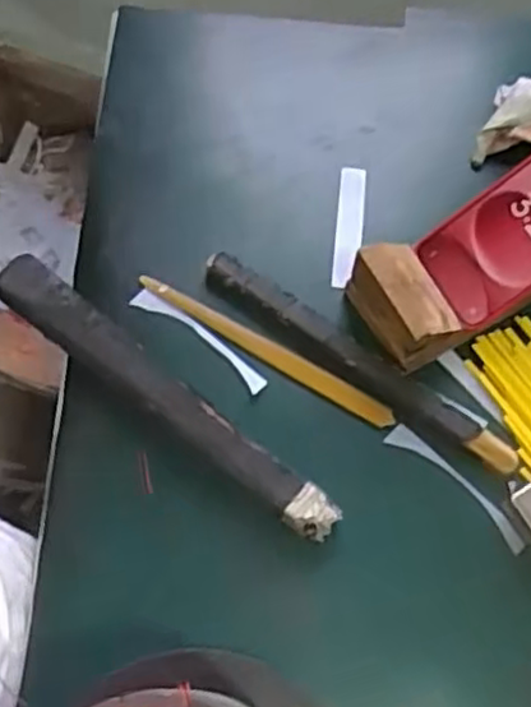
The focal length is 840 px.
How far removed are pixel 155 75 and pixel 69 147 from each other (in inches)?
23.18

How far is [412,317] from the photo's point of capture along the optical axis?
57.4cm

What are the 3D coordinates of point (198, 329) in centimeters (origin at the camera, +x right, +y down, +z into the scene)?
(-5.0, -1.8, 62.2)

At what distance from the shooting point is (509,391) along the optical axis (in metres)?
0.61

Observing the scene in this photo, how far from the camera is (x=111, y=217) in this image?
0.64 meters

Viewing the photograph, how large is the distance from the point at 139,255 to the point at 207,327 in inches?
3.09

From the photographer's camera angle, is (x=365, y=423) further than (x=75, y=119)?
No

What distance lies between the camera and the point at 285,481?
22.23 inches

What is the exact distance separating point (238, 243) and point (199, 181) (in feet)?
0.19

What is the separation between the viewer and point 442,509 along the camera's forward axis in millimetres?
582

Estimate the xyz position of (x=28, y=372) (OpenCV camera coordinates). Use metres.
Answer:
(-0.269, 0.021, 0.964)

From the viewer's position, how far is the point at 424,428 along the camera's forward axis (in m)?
0.59

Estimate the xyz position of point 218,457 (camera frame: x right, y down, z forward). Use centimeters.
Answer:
(-3.2, 7.1, 57.4)

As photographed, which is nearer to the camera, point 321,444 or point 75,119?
point 321,444

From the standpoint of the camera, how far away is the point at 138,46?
2.326 feet

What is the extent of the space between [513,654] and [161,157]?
44.9 centimetres

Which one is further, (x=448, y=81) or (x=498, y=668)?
(x=448, y=81)

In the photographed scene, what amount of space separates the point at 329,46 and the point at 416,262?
0.25m

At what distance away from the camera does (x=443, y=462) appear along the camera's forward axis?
58.9 centimetres

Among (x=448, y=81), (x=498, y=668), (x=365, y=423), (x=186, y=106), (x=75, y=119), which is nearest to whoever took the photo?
(x=498, y=668)

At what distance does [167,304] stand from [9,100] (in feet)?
2.22

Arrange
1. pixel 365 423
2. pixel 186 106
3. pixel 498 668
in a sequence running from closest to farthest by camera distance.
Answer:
pixel 498 668
pixel 365 423
pixel 186 106

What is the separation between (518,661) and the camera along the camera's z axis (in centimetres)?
54.5
